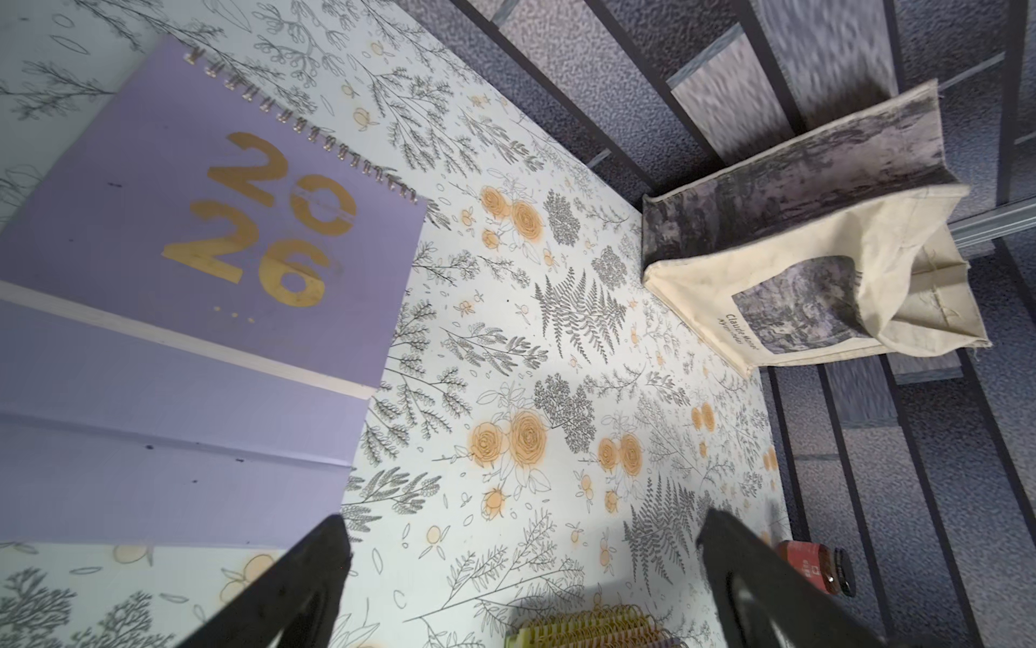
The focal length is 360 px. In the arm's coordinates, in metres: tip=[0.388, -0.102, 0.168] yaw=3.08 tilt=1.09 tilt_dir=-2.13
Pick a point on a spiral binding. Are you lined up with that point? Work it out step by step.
Spiral binding: pixel (235, 82)
Going straight down, the gripper lands at: (339, 512)
Error right in the picture ≈ -0.102 m
Error up in the picture ≈ 0.208 m
Picture right, in the arm's axes = (cos(yaw), sin(yaw)) = (cos(3.08), sin(3.08)) = (-0.998, 0.062)
Picture up, in the arm's axes = (-sin(yaw), cos(yaw)) = (-0.062, -0.998)
Move = error right · picture right + error up · picture up = -0.102 · (-0.998, 0.062) + 0.208 · (-0.062, -0.998) = (0.089, -0.214) m
Goal = tip + move = (0.388, -0.102) + (0.089, -0.214) = (0.477, -0.316) m
Length of the move = √(0.089² + (-0.214)²) = 0.232 m
Lined up (within 0.02 m)? 0.232 ≥ 0.02, so no
